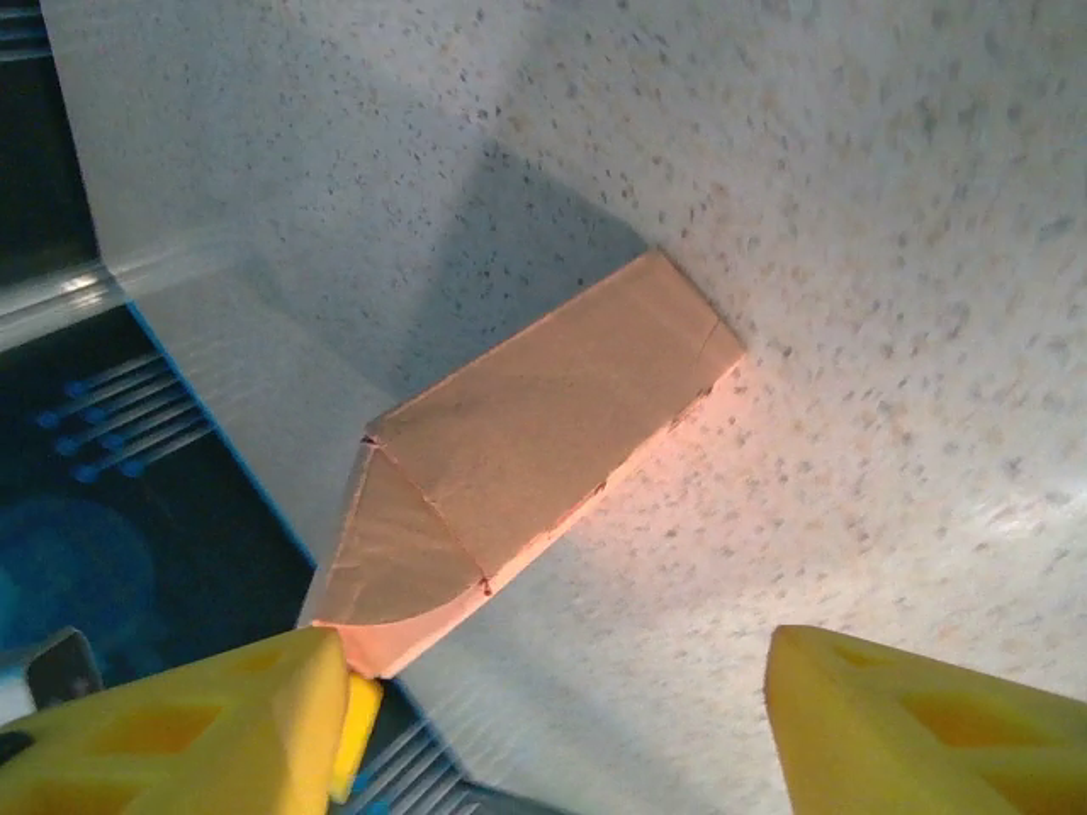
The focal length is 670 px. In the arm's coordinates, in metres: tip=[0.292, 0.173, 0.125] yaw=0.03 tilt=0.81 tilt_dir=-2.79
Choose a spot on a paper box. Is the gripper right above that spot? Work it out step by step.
Paper box: pixel (478, 471)
Spot straight below the gripper: (895, 338)
Error right in the image ≈ -0.047 m
Error up in the image ≈ -0.012 m
Image right, in the arm's axes = (cos(yaw), sin(yaw)) = (cos(0.03), sin(0.03)) = (1.000, 0.030)
Image up, in the arm's axes = (-sin(yaw), cos(yaw)) = (-0.030, 1.000)
Move = error right × image right + error up × image up = -0.047 × (1.000, 0.030) + (-0.012) × (-0.030, 1.000) = (-0.047, -0.013) m
Goal = tip + move = (0.292, 0.173) + (-0.047, -0.013) = (0.245, 0.160) m
Distance to move = √((-0.047)² + (-0.013)²) = 0.049 m
Lined up (within 0.02 m)? 0.049 ≥ 0.02, so no
